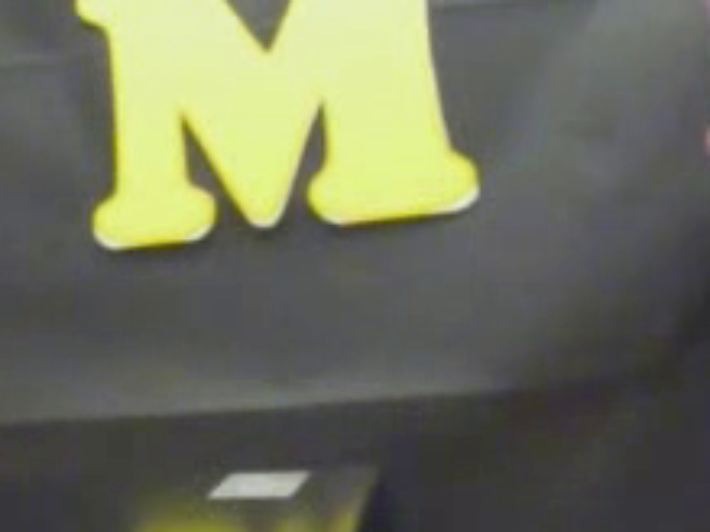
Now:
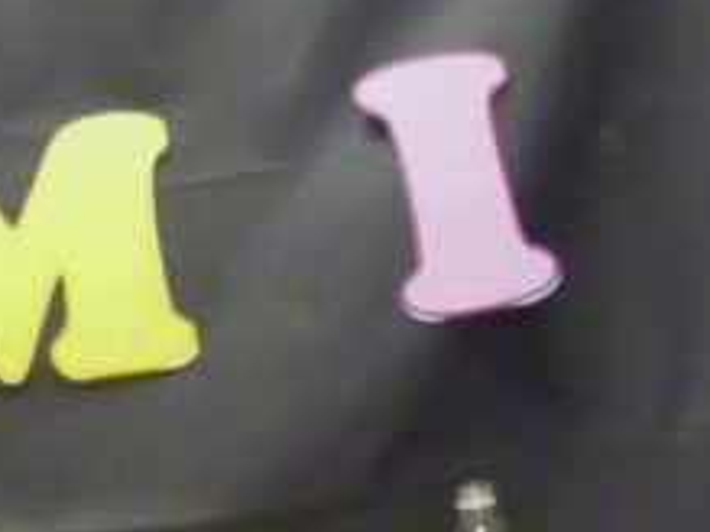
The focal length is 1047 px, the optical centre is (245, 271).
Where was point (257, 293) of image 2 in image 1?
[547, 130]
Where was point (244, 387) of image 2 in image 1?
[530, 237]
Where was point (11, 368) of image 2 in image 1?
[263, 209]
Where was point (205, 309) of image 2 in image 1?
[487, 147]
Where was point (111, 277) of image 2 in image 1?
[379, 109]
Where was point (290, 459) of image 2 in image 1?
[581, 325]
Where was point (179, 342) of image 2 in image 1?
[456, 183]
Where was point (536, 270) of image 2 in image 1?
out of view
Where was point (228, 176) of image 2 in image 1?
out of view
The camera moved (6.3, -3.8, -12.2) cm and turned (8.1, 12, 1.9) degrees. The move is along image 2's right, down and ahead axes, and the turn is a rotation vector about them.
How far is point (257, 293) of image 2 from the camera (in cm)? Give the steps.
In image 1: (547, 130)
Lens distortion: too large to triangulate
Estimated depth ≈ 106.4 cm
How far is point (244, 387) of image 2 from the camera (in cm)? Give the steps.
In image 1: (530, 237)
Lens distortion: too large to triangulate
Estimated depth ≈ 103.9 cm
